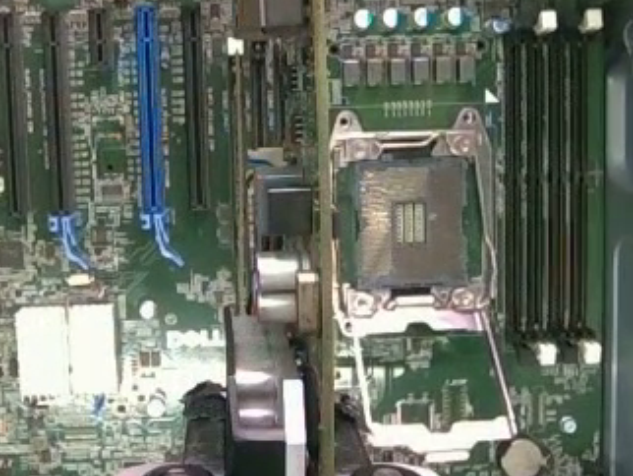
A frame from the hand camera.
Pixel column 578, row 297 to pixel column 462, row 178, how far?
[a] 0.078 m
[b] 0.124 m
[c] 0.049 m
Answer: a
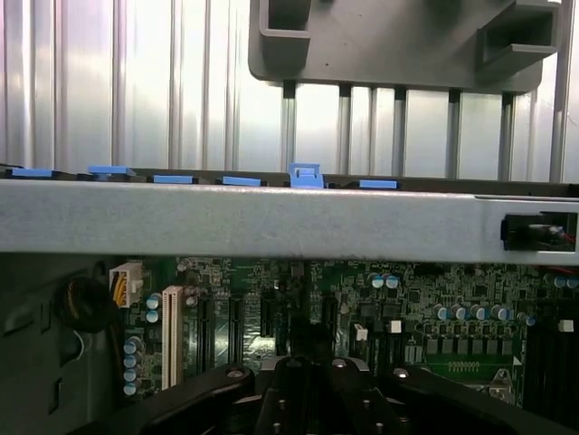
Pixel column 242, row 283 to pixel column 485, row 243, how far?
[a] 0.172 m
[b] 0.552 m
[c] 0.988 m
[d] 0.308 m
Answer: a
